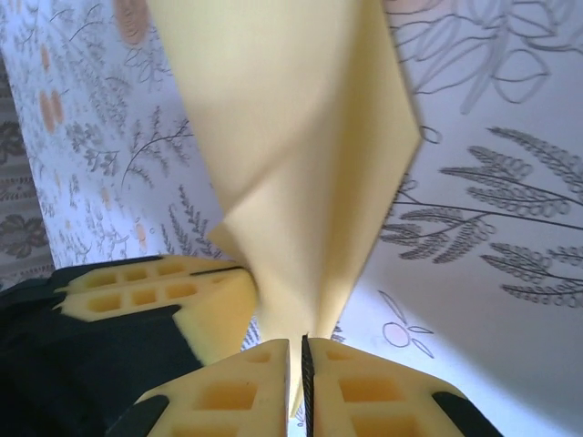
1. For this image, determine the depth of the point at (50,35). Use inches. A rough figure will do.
11 inches
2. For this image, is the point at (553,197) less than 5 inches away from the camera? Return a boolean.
true
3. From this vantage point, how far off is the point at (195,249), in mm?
181 millimeters
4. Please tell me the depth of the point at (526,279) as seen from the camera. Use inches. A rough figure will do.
3 inches
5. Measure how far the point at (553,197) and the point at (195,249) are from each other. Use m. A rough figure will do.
0.15 meters
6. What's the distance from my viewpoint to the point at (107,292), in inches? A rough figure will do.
5 inches
